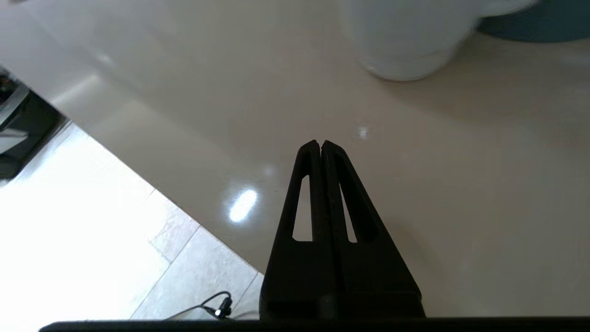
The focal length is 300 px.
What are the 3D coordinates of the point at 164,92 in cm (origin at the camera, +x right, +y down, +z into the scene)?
(-11.2, -6.1, 25.4)

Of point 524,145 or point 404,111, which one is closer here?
point 524,145

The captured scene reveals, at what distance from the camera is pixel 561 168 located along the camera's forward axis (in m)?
0.15

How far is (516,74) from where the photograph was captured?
17.8 centimetres

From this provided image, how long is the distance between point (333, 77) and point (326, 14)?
0.07 m

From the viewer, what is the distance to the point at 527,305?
0.416ft

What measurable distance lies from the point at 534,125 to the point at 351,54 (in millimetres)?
124

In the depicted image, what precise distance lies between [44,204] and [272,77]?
1.92 m

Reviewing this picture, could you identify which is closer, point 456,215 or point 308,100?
point 456,215

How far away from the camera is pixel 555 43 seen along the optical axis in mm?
181

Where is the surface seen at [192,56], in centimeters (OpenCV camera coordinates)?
(-9.3, -9.7, 26.8)

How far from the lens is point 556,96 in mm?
165

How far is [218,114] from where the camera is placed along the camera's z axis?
0.731 ft

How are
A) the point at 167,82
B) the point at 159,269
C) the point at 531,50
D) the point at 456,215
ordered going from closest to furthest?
1. the point at 456,215
2. the point at 531,50
3. the point at 167,82
4. the point at 159,269

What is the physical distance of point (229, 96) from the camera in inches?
9.02

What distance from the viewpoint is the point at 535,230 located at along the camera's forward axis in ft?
0.45

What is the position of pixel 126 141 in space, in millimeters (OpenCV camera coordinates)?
(-135, -18, 236)

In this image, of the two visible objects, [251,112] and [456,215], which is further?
[251,112]

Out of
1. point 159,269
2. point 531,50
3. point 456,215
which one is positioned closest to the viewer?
point 456,215

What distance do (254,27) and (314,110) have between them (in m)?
0.11

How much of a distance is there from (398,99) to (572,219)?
0.11 metres

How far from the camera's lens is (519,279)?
0.13 meters

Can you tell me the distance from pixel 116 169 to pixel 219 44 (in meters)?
1.56
